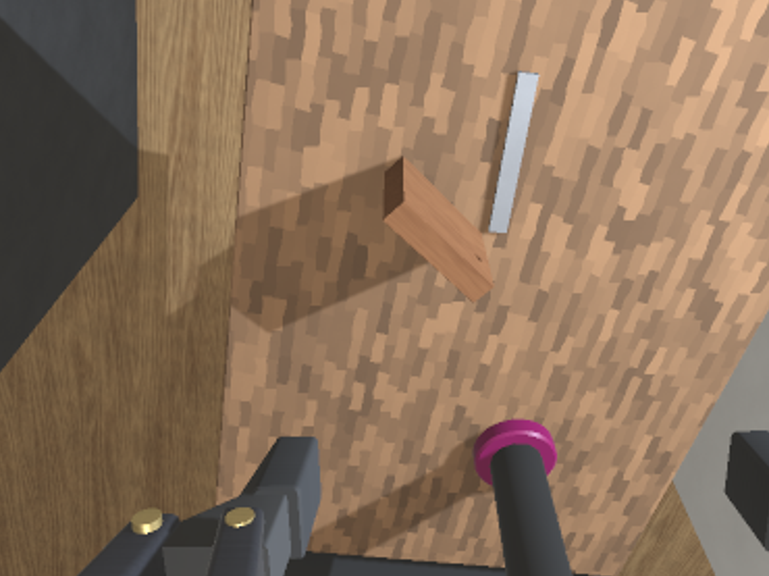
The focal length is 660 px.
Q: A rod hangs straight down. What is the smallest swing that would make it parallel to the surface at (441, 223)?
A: 1°
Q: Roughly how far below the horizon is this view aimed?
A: 57°
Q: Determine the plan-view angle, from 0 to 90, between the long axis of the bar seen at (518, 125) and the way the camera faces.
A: 4°
